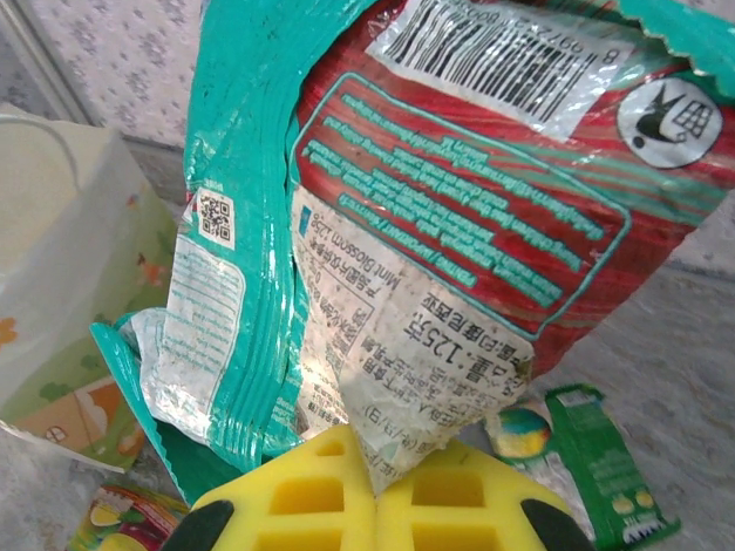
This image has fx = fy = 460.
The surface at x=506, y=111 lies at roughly 64 mm from the camera.
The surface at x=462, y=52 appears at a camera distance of 68 mm.
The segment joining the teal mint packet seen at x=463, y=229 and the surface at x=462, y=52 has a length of 27 mm.
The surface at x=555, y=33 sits 64 mm from the camera.
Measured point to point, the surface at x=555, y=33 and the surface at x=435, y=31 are 18 mm apart.
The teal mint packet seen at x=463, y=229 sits 65 mm from the camera.
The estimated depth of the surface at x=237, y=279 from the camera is 105 mm.
